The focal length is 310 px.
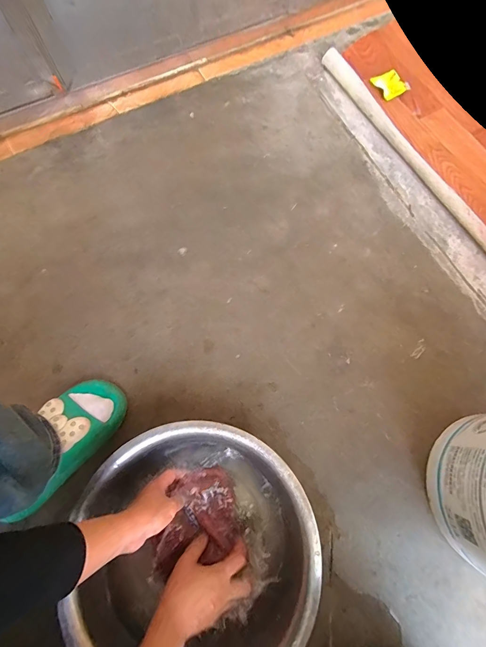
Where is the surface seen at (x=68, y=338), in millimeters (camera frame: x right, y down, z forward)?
(-344, 30, 618)

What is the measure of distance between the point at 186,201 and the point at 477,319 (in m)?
0.656

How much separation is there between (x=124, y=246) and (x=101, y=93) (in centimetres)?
42.8

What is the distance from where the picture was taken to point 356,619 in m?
0.499

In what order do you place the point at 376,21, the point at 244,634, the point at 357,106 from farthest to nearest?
the point at 376,21
the point at 357,106
the point at 244,634

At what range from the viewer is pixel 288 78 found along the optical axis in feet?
2.700

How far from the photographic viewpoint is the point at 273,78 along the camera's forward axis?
820 millimetres

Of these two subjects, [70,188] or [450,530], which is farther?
[70,188]

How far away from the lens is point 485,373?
0.600m

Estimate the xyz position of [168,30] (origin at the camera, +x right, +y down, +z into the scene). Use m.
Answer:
(-0.175, -0.687, 0.737)

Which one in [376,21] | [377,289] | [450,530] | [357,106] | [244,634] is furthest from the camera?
[376,21]

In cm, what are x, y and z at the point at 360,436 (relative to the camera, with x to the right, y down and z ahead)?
(21.3, 20.4, 57.0)

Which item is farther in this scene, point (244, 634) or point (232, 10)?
point (232, 10)

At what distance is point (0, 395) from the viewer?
23.47 inches

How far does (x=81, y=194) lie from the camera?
714 millimetres

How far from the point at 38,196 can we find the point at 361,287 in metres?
0.747

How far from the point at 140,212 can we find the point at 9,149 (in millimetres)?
402

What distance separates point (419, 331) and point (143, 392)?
0.549 m

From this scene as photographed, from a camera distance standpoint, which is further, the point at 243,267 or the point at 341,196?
the point at 341,196

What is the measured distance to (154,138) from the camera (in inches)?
29.83

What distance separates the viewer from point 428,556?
1.715 feet

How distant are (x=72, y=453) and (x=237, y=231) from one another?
0.521 metres

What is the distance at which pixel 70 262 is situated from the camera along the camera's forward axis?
2.199ft
